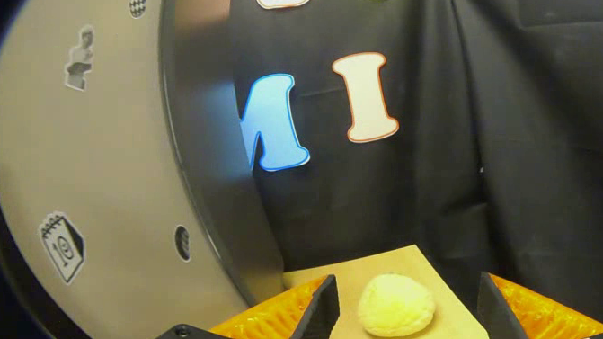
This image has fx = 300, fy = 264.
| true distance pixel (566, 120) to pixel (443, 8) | 59.6 cm. |
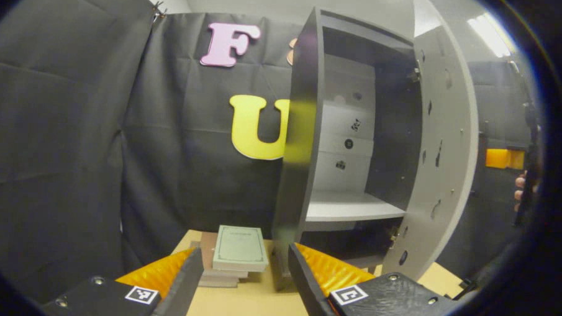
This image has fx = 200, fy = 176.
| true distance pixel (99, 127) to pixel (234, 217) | 76.3 cm. |
